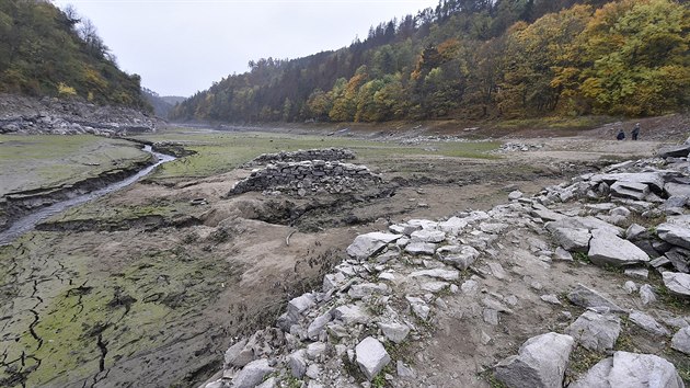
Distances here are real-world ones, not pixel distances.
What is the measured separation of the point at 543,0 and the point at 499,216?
254 ft

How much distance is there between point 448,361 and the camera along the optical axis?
9.77ft

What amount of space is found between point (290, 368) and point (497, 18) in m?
80.6

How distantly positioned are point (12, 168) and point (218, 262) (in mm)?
15567

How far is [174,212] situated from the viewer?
10.5m

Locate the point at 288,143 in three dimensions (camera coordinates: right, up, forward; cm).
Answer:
(-690, 623, 3575)

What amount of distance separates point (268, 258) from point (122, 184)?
44.4ft

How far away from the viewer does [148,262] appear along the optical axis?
7.17 meters

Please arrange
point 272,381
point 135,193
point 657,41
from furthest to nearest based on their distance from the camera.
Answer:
point 657,41 > point 135,193 > point 272,381

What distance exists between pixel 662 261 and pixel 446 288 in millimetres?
3299

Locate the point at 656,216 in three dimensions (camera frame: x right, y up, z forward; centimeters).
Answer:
(592, -43, 555)

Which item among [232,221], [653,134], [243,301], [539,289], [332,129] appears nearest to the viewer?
[539,289]

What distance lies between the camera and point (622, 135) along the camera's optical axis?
2225cm

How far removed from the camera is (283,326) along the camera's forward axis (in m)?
3.88

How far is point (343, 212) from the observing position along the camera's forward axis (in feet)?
33.0

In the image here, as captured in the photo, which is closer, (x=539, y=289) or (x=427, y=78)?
(x=539, y=289)

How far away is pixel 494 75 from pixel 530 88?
6.80 m

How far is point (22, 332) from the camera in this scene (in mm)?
4996

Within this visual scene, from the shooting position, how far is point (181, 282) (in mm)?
6352

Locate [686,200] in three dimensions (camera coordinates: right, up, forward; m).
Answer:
(6.76, -0.12, 5.79)

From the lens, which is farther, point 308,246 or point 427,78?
point 427,78

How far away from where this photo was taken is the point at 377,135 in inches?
2042

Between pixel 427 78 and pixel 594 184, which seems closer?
pixel 594 184
